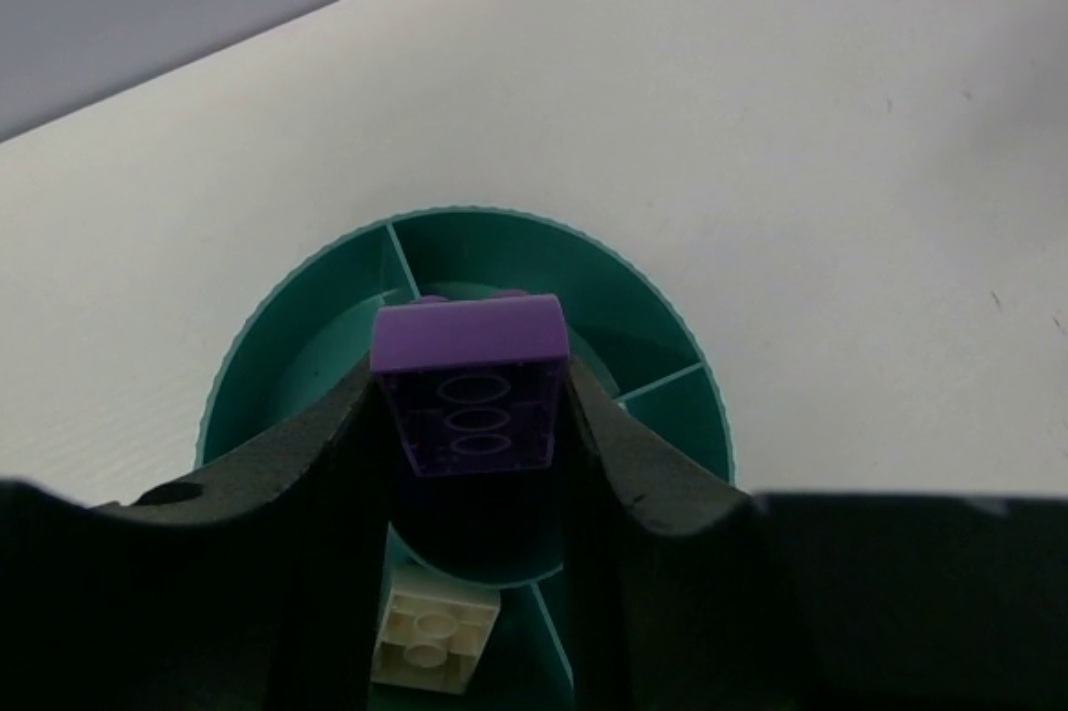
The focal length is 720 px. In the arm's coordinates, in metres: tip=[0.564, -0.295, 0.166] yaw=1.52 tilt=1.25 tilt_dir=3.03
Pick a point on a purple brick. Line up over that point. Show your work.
Purple brick: pixel (469, 350)
Spot straight below the gripper: (478, 361)
Offset right in the image ≈ -0.006 m
Offset up in the image ≈ -0.006 m
Image right, in the arm's axes = (cos(yaw), sin(yaw)) = (cos(1.52), sin(1.52)) = (0.051, 0.999)
Image up, in the arm's axes = (-sin(yaw), cos(yaw)) = (-0.999, 0.051)
Move = offset right × image right + offset up × image up = -0.006 × (0.051, 0.999) + (-0.006) × (-0.999, 0.051) = (0.006, -0.006) m
Goal = tip + move = (0.564, -0.295) + (0.006, -0.006) = (0.570, -0.301) m
Distance to move = √(0.006² + (-0.006)²) = 0.008 m
Already lined up (within 0.02 m)? 0.008 < 0.02, so yes
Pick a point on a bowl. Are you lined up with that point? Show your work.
Bowl: pixel (290, 354)
Spot straight below the gripper: (478, 361)
Offset right in the image ≈ -0.051 m
Offset up in the image ≈ 0.023 m
Image right, in the arm's axes = (cos(yaw), sin(yaw)) = (cos(1.52), sin(1.52)) = (0.051, 0.999)
Image up, in the arm's axes = (-sin(yaw), cos(yaw)) = (-0.999, 0.051)
Move = offset right × image right + offset up × image up = -0.051 × (0.051, 0.999) + 0.023 × (-0.999, 0.051) = (-0.026, -0.050) m
Goal = tip + move = (0.564, -0.295) + (-0.026, -0.050) = (0.538, -0.345) m
Distance to move = √((-0.026)² + (-0.050)²) = 0.056 m
Lined up (within 0.02 m)? 0.056 ≥ 0.02, so no
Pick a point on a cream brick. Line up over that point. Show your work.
Cream brick: pixel (438, 638)
Spot straight below the gripper: (478, 361)
Offset right in the image ≈ 0.001 m
Offset up in the image ≈ -0.061 m
Image right, in the arm's axes = (cos(yaw), sin(yaw)) = (cos(1.52), sin(1.52)) = (0.051, 0.999)
Image up, in the arm's axes = (-sin(yaw), cos(yaw)) = (-0.999, 0.051)
Move = offset right × image right + offset up × image up = 0.001 × (0.051, 0.999) + (-0.061) × (-0.999, 0.051) = (0.061, -0.002) m
Goal = tip + move = (0.564, -0.295) + (0.061, -0.002) = (0.625, -0.297) m
Distance to move = √(0.061² + (-0.002)²) = 0.061 m
Already lined up (within 0.02 m)? 0.061 ≥ 0.02, so no
